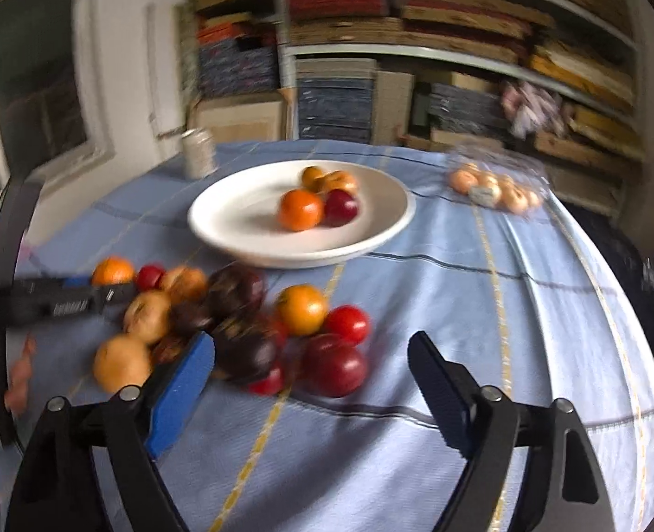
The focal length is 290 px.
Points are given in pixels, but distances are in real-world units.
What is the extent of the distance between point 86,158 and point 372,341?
60.86 inches

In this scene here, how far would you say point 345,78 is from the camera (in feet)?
3.747

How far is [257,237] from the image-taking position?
30.1 centimetres

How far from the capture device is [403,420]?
0.151 metres

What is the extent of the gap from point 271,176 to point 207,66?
1510 mm

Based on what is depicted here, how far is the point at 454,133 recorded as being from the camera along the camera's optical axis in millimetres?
1104

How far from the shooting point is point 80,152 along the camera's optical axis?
0.913 m

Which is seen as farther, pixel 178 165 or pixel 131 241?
pixel 178 165

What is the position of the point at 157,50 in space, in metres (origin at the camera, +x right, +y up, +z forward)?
(-0.896, 1.167, 0.995)

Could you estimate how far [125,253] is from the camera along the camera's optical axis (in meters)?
0.293

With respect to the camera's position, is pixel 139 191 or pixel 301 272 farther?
pixel 139 191

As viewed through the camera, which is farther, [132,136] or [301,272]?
[132,136]

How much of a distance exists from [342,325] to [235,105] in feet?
4.897

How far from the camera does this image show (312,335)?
202 mm

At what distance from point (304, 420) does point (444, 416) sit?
0.106 metres

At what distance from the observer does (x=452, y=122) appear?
108.2 cm

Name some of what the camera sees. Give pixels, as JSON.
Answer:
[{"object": "clear plastic box", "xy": [495, 187]}]

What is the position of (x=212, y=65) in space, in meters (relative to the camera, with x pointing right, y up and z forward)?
(-0.657, 1.186, 1.278)
